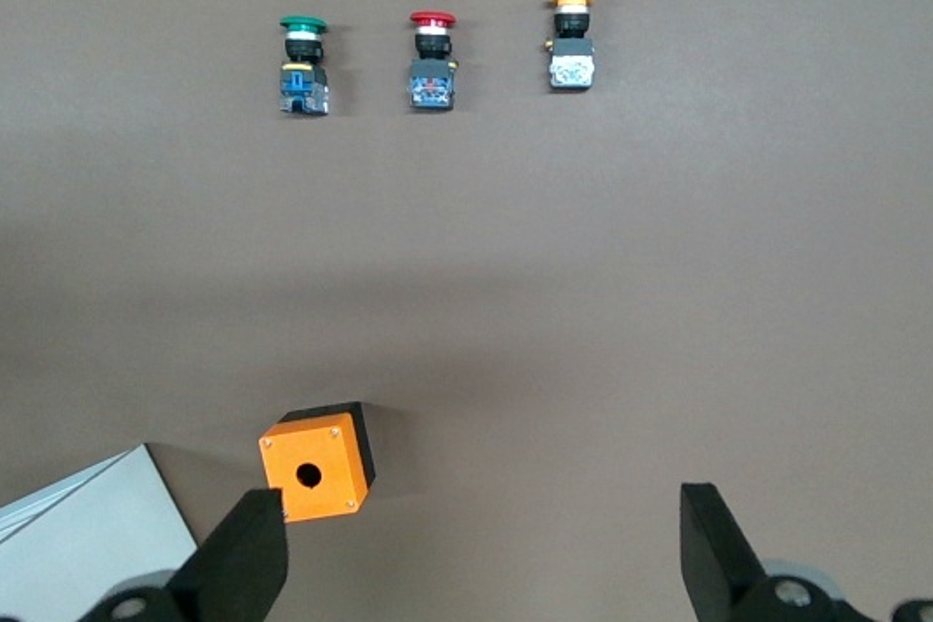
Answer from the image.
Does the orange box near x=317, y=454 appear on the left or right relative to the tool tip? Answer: left
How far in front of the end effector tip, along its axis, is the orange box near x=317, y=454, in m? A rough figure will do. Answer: 0.39
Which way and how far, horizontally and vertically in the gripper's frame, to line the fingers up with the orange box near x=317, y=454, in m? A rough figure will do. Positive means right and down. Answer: -0.16, 0.16
